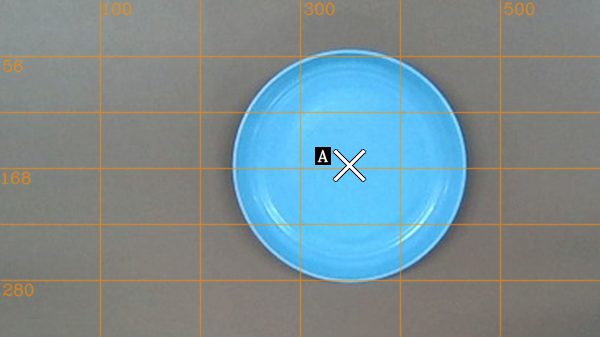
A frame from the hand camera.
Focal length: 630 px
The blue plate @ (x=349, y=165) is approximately 8 inches in width.
